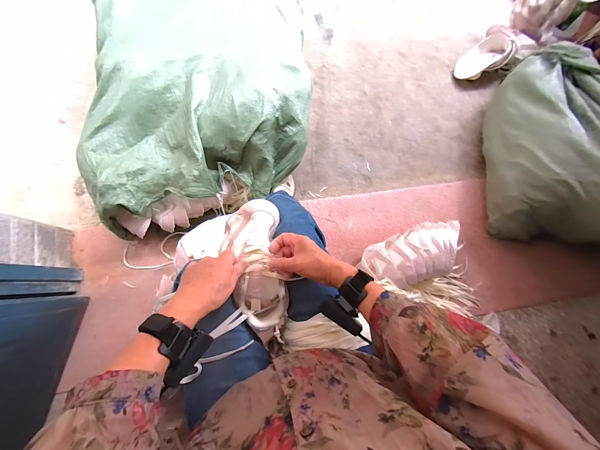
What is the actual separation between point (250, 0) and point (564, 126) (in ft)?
3.502

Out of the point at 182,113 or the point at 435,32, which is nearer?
the point at 182,113

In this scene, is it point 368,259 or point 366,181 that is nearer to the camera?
point 368,259

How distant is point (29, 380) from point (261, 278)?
694mm

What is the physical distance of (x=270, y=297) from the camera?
448mm

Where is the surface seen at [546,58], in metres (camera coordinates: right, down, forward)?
(0.901, -0.608, 0.926)

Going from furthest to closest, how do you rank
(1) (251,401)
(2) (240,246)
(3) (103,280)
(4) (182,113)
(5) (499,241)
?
(5) (499,241) → (3) (103,280) → (4) (182,113) → (2) (240,246) → (1) (251,401)

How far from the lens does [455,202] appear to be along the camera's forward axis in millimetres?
1030

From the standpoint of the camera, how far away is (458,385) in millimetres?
240

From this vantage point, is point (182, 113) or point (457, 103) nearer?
point (182, 113)

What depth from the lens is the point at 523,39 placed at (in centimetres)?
114.0

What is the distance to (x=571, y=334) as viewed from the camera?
925 millimetres

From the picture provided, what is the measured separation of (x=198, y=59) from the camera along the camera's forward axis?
2.491ft

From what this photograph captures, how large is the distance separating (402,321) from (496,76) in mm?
1484

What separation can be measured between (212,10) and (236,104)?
389 mm

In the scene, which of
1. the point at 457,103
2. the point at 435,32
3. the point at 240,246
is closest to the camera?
the point at 240,246

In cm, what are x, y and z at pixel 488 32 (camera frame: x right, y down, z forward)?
(89.8, -91.3, 120.6)

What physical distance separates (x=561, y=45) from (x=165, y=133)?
1427mm

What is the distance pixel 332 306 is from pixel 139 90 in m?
0.804

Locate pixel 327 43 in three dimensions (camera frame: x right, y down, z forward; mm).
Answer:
(134, -870, 1222)

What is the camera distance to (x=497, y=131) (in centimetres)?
95.6

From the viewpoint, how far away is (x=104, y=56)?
745 mm

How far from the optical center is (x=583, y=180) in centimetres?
74.8
